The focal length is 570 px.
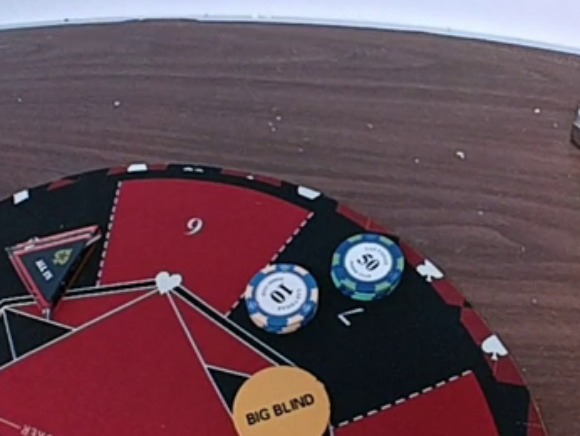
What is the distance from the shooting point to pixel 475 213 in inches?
13.68

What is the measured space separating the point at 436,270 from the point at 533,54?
0.264 meters

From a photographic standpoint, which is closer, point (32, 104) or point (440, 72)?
point (440, 72)

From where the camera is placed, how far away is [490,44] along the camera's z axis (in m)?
0.474

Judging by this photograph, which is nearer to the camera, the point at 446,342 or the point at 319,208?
the point at 446,342

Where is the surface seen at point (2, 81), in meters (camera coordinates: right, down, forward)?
(-0.292, -0.139, 0.516)

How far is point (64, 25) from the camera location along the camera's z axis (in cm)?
57.2

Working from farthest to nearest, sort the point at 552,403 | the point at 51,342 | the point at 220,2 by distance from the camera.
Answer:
the point at 220,2
the point at 51,342
the point at 552,403

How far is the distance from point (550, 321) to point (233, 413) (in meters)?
0.180

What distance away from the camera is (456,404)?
0.868 feet

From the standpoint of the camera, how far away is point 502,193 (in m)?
0.356

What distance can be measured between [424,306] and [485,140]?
0.498 ft

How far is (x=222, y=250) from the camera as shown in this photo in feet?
1.127

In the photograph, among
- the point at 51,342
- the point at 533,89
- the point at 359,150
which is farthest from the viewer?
the point at 533,89

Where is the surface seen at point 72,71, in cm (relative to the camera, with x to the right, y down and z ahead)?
(-20.8, -14.0, 50.6)

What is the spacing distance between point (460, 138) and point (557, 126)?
3.21 inches

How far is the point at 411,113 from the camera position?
0.416 metres

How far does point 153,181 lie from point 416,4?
0.292 m

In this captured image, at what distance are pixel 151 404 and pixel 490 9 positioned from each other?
43.3 centimetres

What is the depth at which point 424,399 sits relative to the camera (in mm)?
268

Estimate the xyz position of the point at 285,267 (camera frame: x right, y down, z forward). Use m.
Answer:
(-0.002, 0.028, 0.318)

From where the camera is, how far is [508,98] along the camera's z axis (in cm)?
42.1

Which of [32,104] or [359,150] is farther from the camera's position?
[32,104]
